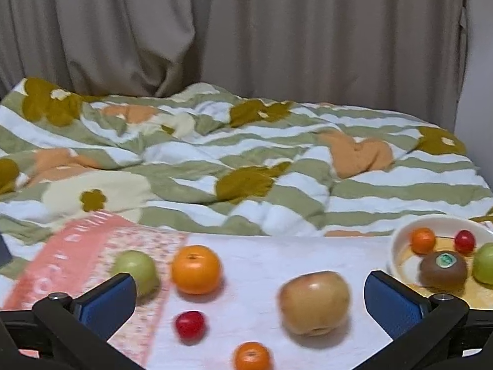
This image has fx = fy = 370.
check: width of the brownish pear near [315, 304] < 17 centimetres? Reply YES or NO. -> YES
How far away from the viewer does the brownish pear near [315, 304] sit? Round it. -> It's about 33 centimetres away.
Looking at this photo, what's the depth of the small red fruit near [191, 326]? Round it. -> About 35 centimetres from the camera.
